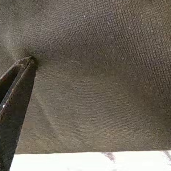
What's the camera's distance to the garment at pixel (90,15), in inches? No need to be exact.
4

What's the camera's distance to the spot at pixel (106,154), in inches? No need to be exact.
8

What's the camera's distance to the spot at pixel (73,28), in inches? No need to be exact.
5

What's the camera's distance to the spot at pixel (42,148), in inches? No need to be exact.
7

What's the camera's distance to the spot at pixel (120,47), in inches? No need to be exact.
4

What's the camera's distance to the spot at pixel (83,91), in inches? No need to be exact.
5

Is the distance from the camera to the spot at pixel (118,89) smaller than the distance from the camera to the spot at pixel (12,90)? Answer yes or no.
no

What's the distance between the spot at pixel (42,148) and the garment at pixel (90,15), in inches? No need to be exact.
4

